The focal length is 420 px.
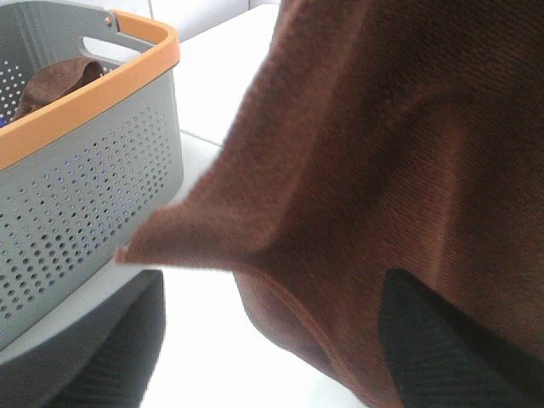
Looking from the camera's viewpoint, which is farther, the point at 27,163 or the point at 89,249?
the point at 89,249

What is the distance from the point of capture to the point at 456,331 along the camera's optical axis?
8.5cm

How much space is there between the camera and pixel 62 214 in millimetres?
360

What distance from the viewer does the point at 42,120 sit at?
30.8cm

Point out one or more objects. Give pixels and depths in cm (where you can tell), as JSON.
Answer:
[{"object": "brown cloth", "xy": [53, 84], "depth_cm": 52.3}, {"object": "towel", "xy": [382, 152]}]

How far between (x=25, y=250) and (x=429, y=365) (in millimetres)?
338

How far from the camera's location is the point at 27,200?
0.325 metres

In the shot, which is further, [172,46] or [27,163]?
[172,46]

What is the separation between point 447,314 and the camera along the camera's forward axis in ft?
0.300

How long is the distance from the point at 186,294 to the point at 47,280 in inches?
4.74

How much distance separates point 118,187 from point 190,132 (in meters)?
0.228

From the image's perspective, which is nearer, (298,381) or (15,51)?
(298,381)

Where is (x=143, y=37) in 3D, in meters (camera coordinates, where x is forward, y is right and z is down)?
(0.459, -0.138, -0.163)

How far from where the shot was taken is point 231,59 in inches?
31.82

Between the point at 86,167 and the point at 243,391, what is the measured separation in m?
0.225

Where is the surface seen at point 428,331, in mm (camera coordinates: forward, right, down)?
(90, 33, 30)

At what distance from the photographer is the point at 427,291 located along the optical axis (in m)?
0.102

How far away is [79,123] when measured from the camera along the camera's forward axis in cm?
33.7
